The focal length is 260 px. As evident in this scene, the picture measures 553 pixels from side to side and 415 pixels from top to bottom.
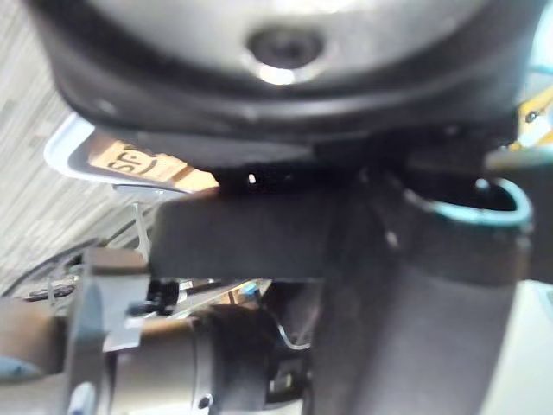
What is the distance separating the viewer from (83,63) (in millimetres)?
42

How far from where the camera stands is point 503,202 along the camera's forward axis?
5.2cm

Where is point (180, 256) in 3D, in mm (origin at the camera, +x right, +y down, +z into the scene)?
(-40, 13, 97)

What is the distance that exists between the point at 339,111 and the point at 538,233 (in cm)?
5.6

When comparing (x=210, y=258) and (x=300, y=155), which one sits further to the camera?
(x=210, y=258)

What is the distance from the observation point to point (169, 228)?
99 mm

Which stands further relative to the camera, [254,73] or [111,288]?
[111,288]

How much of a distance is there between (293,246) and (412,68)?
0.182 feet

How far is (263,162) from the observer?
0.229ft

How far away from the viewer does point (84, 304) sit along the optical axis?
8.9cm

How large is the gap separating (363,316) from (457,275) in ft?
0.069

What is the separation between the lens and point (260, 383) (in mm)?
122

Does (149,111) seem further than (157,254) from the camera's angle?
No

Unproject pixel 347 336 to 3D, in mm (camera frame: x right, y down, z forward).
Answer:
(14, 28, 62)

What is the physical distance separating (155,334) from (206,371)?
2.8 centimetres

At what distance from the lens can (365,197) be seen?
60mm

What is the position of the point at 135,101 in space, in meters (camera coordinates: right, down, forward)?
(-0.028, -0.022, 0.047)

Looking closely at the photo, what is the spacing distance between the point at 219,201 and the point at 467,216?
0.241 ft

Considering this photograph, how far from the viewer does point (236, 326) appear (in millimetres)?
125

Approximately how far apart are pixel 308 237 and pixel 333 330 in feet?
0.091

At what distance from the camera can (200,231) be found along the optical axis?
0.308ft
